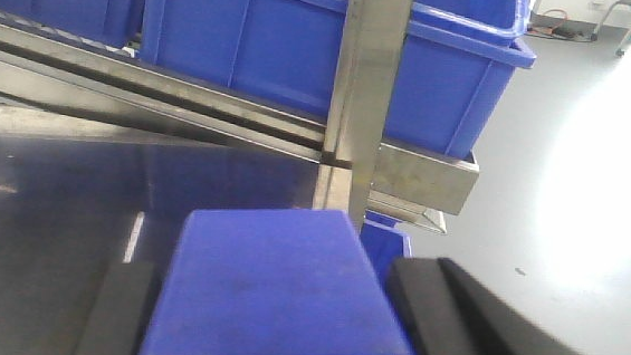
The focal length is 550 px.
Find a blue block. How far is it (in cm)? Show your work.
Pixel: (275, 335)
Opposite edges: (152, 321), (397, 321)
Apparent size = 397 - 152 = 245 px
Real size ~ 3.8 cm
Distance = focal length * real size / apparent size = 550 * 3.8 / 245 = 8.5 cm
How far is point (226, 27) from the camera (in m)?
0.67
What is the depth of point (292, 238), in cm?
10.9
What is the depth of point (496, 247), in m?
1.77
